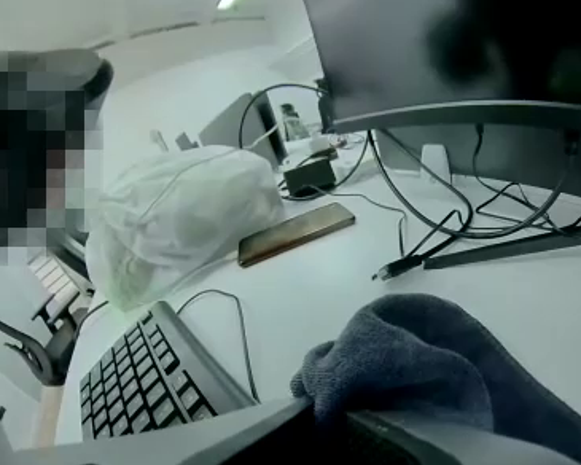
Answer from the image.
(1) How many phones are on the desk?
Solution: one
(2) What's the depth to point (435, 118)? Round it.
Solution: 7 inches
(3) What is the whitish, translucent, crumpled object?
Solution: a plastic bag
(4) Find the difference in distance from the camera, point (113, 246) versus point (338, 411). Round it.
Solution: 9 inches
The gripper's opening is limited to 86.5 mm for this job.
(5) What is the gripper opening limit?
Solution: 86.5 mm
(6) Estimate the distance between the camera and point (519, 212). Round it.
Solution: 7 inches
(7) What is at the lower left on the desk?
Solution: a keyboard
(8) How do the cloth at (443, 365) and point (280, 292) compare, which is closer to the camera?
Solution: the cloth at (443, 365)
